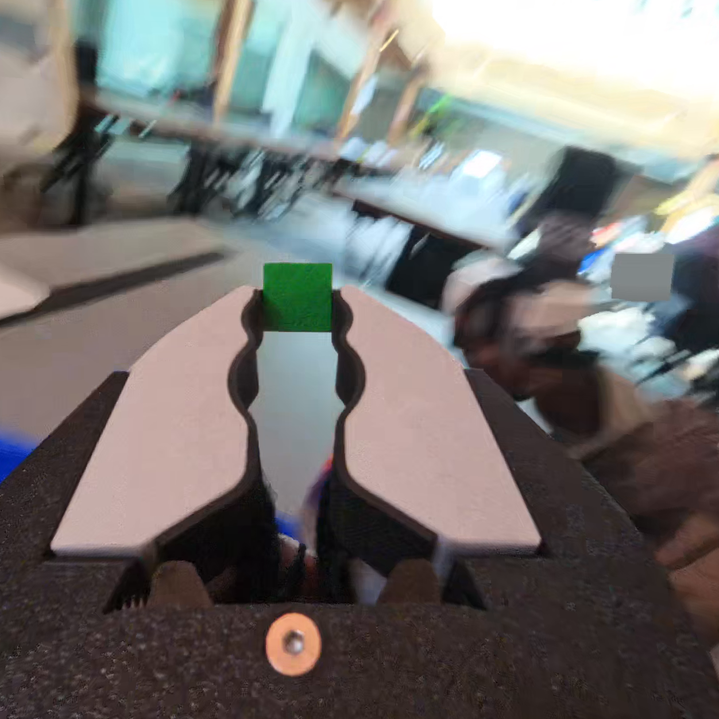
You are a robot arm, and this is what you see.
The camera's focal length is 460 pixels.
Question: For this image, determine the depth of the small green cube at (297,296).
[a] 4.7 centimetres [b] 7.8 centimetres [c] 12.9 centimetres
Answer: c

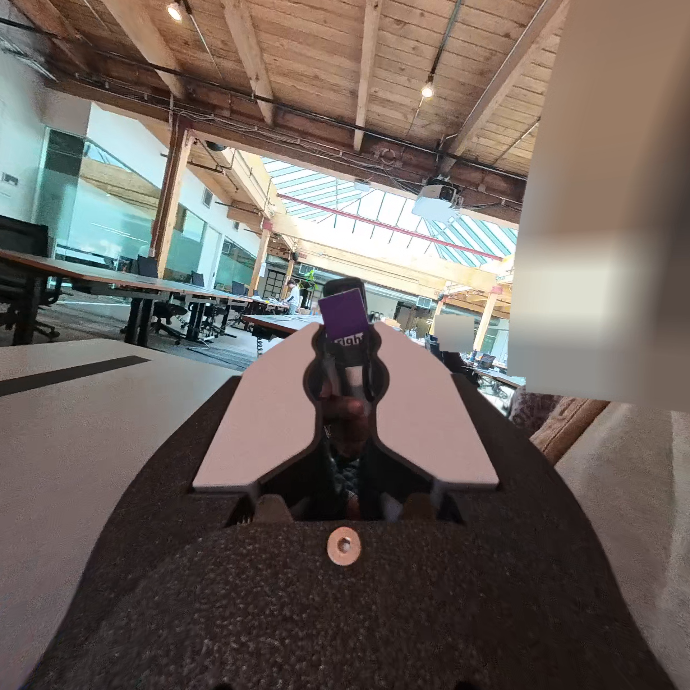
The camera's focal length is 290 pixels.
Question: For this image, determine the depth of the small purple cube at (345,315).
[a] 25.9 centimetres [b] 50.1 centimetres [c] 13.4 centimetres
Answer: c

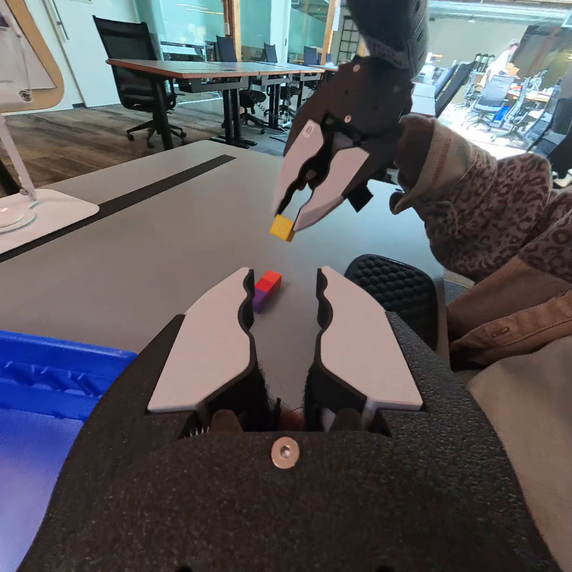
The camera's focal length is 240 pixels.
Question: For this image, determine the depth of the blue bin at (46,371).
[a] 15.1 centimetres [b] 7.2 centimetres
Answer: a

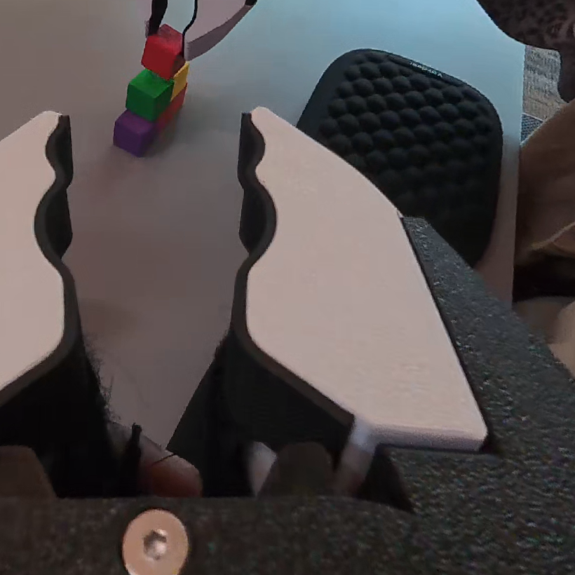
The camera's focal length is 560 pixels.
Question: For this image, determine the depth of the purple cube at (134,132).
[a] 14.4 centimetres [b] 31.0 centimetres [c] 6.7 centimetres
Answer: b

